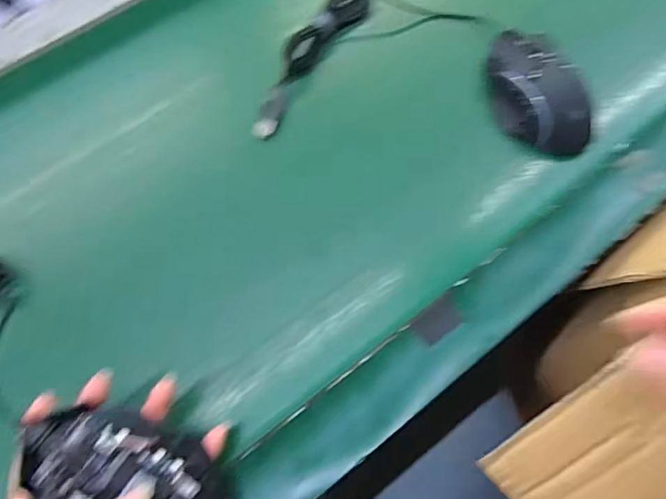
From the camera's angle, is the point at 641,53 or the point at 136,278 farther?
the point at 641,53

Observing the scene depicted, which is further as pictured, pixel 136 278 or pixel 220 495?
pixel 136 278

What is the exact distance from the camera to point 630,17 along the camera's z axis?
873 millimetres

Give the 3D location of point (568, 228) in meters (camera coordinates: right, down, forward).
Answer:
(0.173, -0.016, 0.346)

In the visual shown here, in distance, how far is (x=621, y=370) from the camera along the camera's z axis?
297 mm

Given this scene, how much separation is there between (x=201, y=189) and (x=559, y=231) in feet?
1.064

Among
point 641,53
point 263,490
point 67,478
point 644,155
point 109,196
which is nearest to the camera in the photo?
point 67,478

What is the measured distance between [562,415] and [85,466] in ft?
0.972

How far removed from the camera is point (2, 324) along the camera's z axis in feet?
1.257

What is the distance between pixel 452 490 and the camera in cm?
46.7

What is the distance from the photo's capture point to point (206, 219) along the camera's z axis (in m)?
0.488

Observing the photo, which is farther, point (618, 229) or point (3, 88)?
point (3, 88)

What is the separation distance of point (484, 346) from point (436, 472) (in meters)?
0.202

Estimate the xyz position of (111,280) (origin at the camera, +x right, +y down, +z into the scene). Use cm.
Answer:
(-18.3, 2.5, 42.9)

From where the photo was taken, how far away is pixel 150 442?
12.21 inches

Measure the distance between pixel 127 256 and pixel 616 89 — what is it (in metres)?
0.996

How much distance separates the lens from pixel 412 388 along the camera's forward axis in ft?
1.122

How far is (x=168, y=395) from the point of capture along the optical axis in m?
0.323

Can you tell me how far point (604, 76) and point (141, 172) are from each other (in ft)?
3.127

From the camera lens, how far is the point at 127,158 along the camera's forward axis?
438 mm

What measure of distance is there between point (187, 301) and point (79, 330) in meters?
0.094

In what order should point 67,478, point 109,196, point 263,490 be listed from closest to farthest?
point 67,478 → point 263,490 → point 109,196

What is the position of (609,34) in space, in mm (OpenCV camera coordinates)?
(550, -427, 908)
